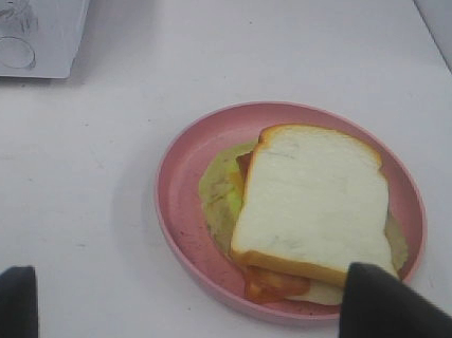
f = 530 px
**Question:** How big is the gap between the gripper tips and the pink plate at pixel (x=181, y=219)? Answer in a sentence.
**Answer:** The distance separating the pink plate at pixel (x=181, y=219) from the fingertips is 306 mm.

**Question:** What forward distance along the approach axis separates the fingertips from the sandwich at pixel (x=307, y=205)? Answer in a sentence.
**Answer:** The forward offset of the sandwich at pixel (x=307, y=205) from the gripper's fingertips along the tool axis is 244 mm.

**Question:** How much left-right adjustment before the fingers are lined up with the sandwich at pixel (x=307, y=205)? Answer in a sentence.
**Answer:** Centering the tool tip on the sandwich at pixel (x=307, y=205) calls for a sideways translation of 90 mm right.

